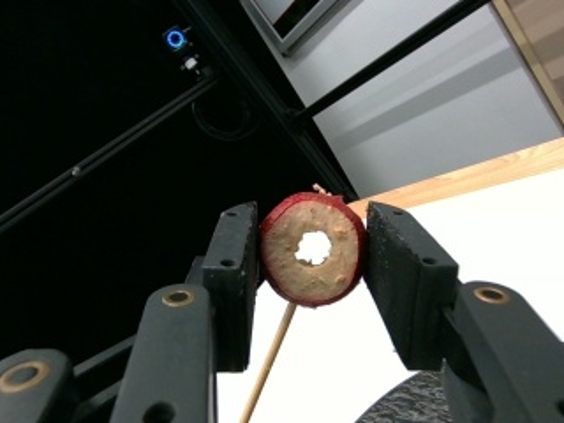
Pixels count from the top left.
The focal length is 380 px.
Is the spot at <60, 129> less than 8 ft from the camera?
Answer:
yes
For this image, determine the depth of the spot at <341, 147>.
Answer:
Around 5.8 ft.
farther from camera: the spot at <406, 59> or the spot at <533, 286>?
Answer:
The spot at <406, 59> is the farther one.
